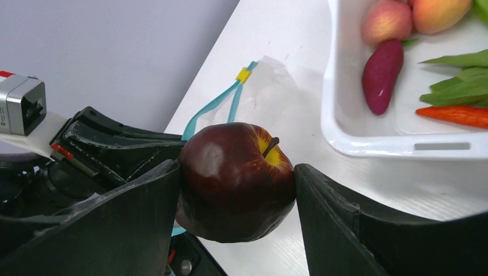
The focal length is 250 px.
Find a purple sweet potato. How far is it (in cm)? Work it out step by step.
Pixel: (383, 65)
Endpoints: (369, 107), (392, 40)
Size in the image = √((392 − 369)² + (107 − 40)²) = 71 px
True size ≈ 10.5 cm
Depth = focal length × true size ÷ size in the image = 250 × 10.5 ÷ 71 = 37.0 cm
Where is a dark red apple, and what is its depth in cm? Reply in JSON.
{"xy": [236, 201], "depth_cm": 12.0}
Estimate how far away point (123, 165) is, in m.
0.262
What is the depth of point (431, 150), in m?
0.214
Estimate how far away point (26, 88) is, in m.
0.213
